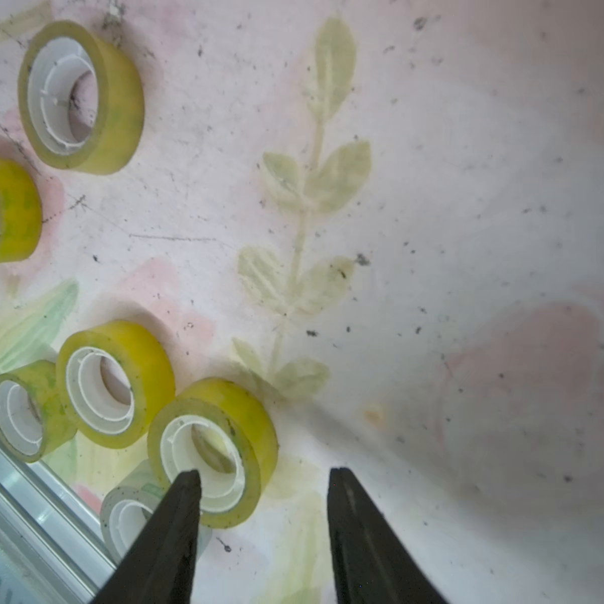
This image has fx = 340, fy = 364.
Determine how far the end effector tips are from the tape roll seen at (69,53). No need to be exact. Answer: Roughly 0.15 m.
